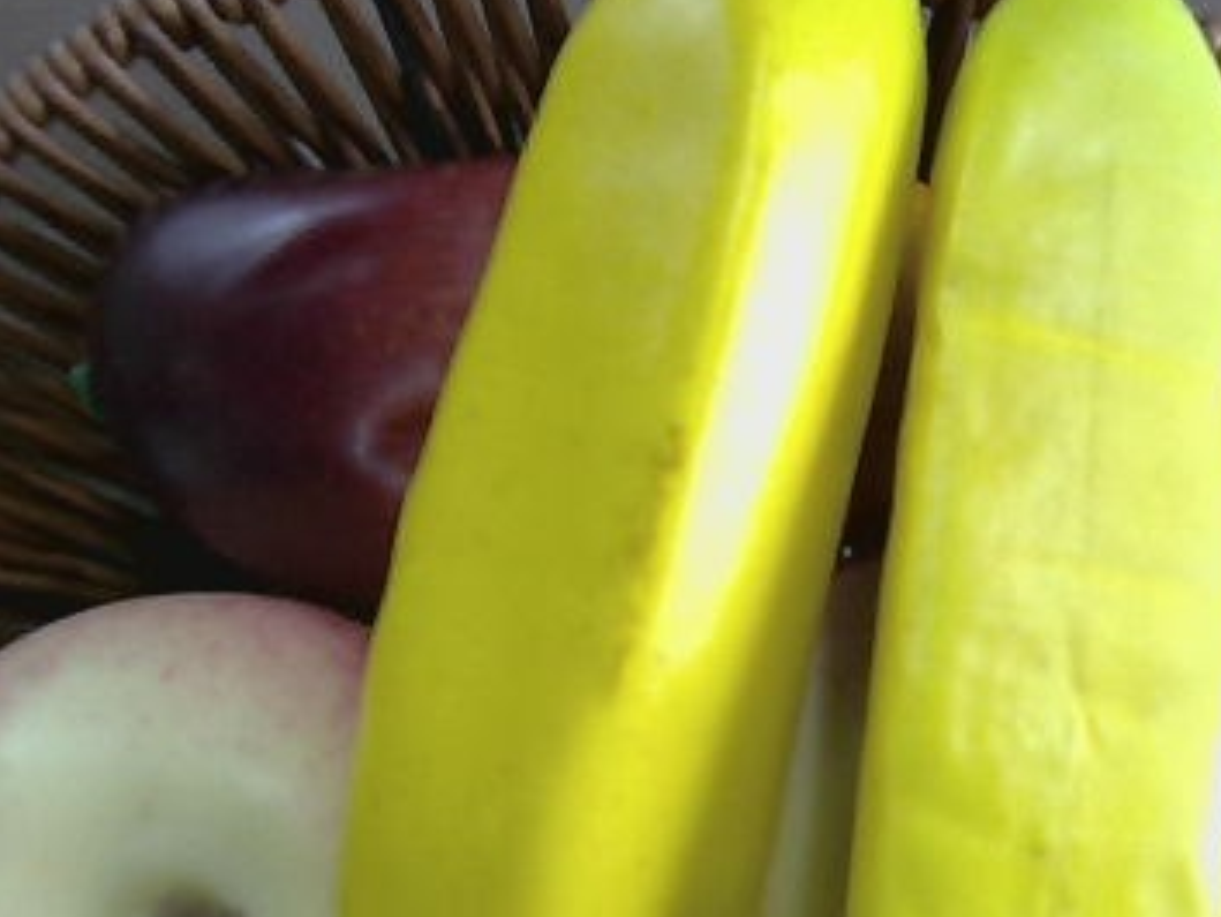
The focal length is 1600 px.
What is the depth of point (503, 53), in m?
0.22
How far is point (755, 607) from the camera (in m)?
0.15
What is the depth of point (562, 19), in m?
0.21
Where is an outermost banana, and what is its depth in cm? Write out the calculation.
Pixel: (627, 500)
Edges: (384, 604), (807, 651)
Apparent span = sqrt((807 - 384)**2 + (651 - 604)**2) = 426 px
Actual span ~ 4.1 cm
Depth = focal length * actual span / apparent span = 1600 * 4.1 / 426 = 15.4 cm
